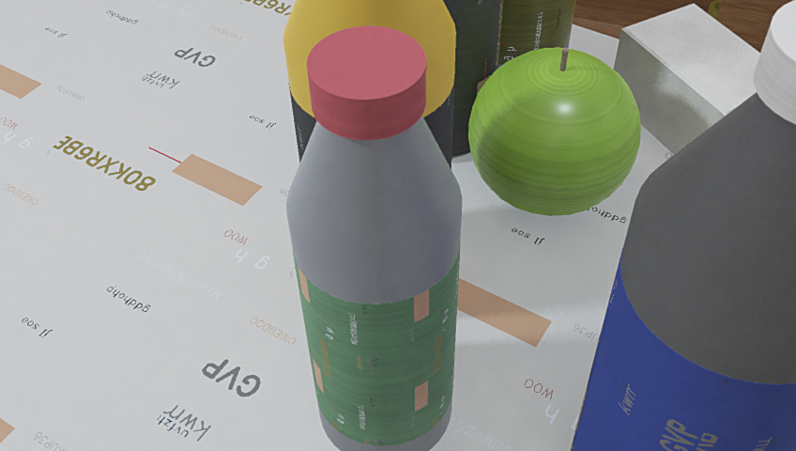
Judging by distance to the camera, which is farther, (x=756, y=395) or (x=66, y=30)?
(x=66, y=30)

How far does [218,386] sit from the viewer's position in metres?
0.347

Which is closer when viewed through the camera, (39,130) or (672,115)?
(672,115)

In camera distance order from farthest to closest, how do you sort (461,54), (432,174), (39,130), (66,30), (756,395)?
1. (66,30)
2. (39,130)
3. (461,54)
4. (432,174)
5. (756,395)

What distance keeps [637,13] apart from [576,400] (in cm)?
180.5

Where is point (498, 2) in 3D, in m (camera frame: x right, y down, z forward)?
(0.043, -0.096, 0.377)

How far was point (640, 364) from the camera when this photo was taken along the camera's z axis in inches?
9.17

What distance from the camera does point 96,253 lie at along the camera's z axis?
1.297 ft

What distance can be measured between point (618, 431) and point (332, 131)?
0.124m

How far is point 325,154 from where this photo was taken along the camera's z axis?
23.0 centimetres

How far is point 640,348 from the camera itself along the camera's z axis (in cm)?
23.0

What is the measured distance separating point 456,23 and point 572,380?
0.505ft

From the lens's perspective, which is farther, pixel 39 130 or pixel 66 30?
pixel 66 30

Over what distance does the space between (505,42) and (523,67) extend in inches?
3.15

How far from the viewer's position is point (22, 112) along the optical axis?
46.3cm

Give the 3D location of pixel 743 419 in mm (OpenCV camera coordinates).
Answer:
(88, 49, 224)

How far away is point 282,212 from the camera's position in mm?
410

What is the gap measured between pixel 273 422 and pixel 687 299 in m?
0.184

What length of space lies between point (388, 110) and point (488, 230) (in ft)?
0.638

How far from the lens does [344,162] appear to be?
227 millimetres

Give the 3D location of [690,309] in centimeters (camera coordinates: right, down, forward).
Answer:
(6.8, 2.0, 20.5)

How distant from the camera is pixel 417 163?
0.231 metres

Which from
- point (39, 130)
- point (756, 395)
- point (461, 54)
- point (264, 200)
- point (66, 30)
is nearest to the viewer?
point (756, 395)
